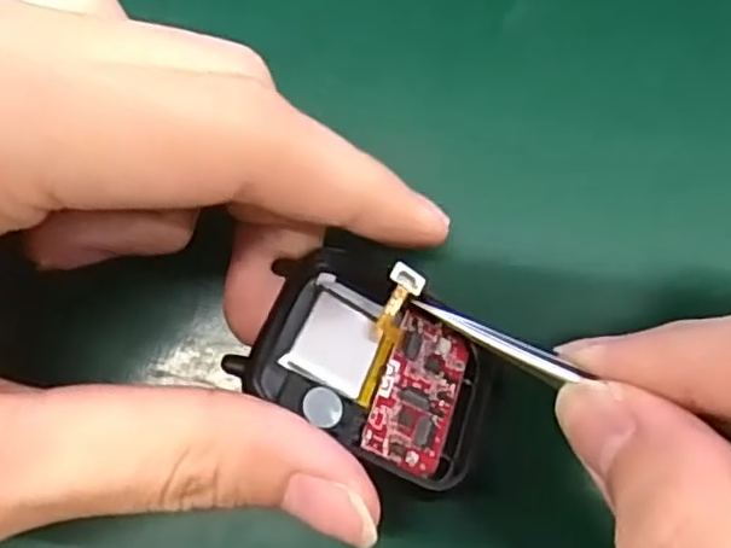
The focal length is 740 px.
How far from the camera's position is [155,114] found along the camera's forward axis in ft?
0.32

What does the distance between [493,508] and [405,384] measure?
0.03m

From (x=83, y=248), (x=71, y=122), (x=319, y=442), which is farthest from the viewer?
(x=83, y=248)

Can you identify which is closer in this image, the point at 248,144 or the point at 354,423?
the point at 248,144

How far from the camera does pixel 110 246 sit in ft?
0.47

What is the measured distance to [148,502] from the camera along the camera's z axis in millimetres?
112

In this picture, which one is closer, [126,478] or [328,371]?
[126,478]

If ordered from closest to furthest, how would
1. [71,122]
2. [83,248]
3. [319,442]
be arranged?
[71,122] → [319,442] → [83,248]

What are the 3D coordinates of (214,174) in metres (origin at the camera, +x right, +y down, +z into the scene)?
(-0.021, -0.014, 0.106)

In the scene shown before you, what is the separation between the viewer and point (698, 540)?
3.83 inches

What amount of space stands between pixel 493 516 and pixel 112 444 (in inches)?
2.95

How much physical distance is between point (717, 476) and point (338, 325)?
0.07 m

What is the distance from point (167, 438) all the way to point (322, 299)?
4.0 cm

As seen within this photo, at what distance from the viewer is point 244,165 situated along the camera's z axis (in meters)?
0.11

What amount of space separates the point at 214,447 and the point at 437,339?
0.167ft

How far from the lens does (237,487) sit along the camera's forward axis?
0.11m

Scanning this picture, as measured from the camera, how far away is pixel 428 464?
13.1 centimetres

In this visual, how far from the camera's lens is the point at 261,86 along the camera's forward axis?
0.11 metres

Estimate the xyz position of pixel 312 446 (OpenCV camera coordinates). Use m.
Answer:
(-0.008, 0.026, 0.114)

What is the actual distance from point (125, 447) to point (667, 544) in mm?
77

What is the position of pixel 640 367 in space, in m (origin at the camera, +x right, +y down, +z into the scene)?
(0.044, 0.015, 0.119)

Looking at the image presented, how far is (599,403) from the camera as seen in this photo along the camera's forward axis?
12.1 cm

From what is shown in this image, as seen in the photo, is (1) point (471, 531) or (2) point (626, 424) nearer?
(2) point (626, 424)
